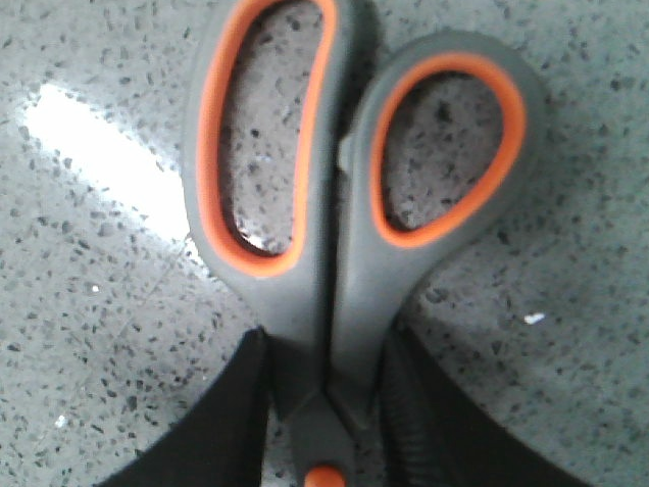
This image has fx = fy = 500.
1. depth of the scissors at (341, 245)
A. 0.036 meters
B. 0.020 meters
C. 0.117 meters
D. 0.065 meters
C
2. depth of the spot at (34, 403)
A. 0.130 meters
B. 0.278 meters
A
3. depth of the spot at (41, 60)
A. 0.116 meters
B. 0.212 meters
A
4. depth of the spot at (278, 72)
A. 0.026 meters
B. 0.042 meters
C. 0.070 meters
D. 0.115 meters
D
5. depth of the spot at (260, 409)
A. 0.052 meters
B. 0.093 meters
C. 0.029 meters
B
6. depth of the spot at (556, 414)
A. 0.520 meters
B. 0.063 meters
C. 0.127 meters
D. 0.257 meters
C
